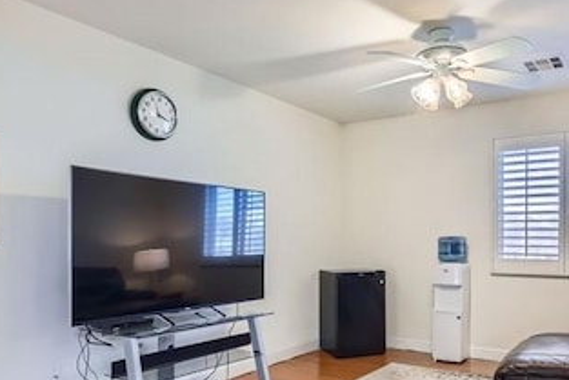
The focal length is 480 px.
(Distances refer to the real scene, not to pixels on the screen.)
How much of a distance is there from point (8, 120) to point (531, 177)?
13.1 ft

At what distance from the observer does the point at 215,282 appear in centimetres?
354

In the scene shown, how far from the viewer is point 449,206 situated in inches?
187

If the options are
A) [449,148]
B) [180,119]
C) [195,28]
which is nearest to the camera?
[195,28]

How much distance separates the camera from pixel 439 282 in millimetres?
4460

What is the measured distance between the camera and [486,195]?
14.8 ft

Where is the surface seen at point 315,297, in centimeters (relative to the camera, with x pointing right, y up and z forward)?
(36, -117, 509)

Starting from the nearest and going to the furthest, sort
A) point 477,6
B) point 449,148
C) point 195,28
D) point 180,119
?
point 477,6, point 195,28, point 180,119, point 449,148

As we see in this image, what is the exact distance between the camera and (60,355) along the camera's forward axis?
3167 mm

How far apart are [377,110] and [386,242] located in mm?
1415

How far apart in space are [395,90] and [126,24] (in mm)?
2160

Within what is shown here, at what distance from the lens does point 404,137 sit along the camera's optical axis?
16.8 ft

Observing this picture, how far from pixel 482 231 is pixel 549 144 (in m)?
1.01

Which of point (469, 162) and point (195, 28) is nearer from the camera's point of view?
point (195, 28)

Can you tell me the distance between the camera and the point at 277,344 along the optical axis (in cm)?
459

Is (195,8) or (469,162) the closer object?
(195,8)

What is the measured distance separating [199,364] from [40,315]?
1242 mm

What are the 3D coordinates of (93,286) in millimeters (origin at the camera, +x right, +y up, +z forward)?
(-1037, -562, 2887)

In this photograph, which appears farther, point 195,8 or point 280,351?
point 280,351

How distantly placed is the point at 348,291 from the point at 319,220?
898mm

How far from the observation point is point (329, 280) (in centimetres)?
489

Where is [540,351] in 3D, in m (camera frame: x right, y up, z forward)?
(1.57, -0.99, 2.63)

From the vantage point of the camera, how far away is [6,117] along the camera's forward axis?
310 centimetres
